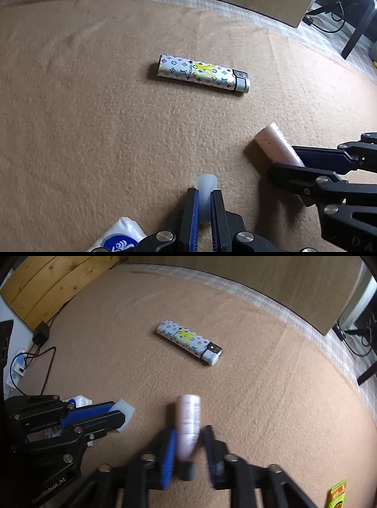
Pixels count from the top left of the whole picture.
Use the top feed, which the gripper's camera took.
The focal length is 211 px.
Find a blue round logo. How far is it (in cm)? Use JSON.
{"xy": [121, 240], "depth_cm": 8.8}
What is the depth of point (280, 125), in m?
0.182
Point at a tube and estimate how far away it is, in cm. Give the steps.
Pixel: (275, 141)
Edge pixels: (268, 158), (289, 143)
Apparent size = √((289 - 268)² + (158 - 143)²) = 26 px
Real size ≈ 2.0 cm
Distance from the camera = focal length × real size / apparent size = 211 × 2.0 / 26 = 16.2 cm
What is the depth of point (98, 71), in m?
0.157
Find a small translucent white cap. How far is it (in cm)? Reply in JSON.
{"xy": [205, 183], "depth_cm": 12.9}
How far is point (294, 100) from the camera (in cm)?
20.5
